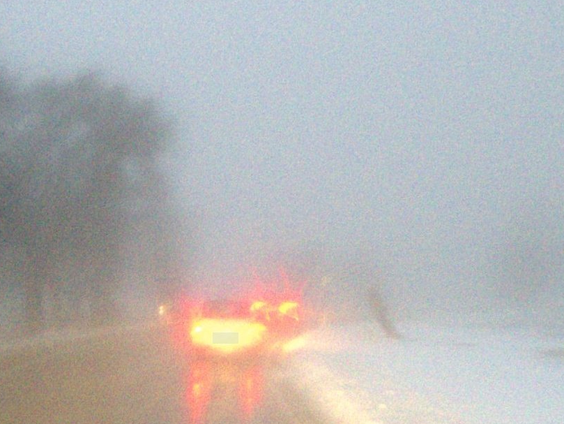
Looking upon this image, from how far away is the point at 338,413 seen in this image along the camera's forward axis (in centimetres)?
1492

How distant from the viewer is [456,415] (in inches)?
584

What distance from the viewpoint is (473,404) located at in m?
16.4

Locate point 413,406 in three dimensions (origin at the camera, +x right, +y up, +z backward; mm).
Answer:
(1772, -2512, -15397)

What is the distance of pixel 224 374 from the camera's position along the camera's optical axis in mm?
25911

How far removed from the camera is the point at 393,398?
16.1 meters

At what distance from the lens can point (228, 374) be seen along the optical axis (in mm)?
25917

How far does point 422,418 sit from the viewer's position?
45.1 feet

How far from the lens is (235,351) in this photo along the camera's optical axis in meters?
25.9

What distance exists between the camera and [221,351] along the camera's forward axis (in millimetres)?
25928
